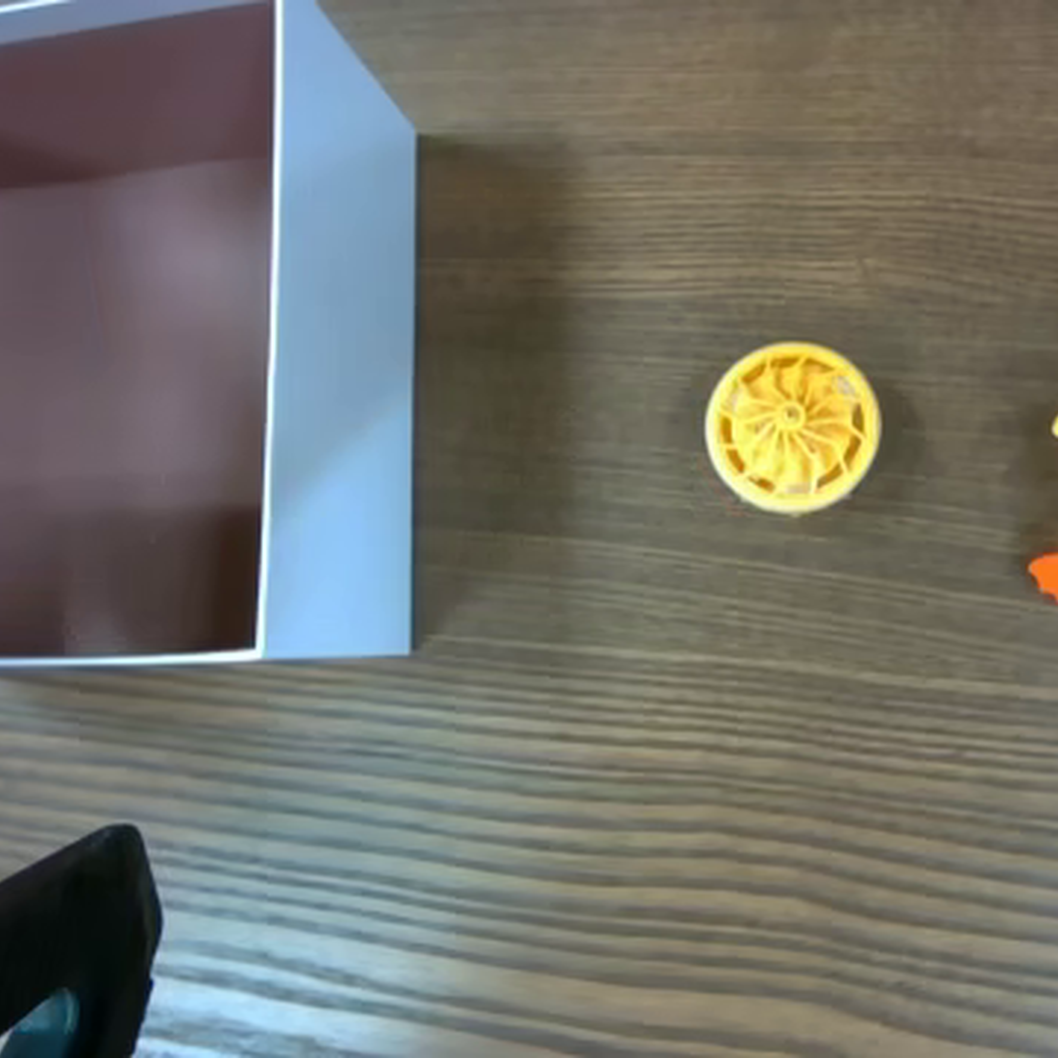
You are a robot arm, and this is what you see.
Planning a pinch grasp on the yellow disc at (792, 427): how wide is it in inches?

about 2.0 in

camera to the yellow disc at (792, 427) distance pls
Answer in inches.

about 11.2 in

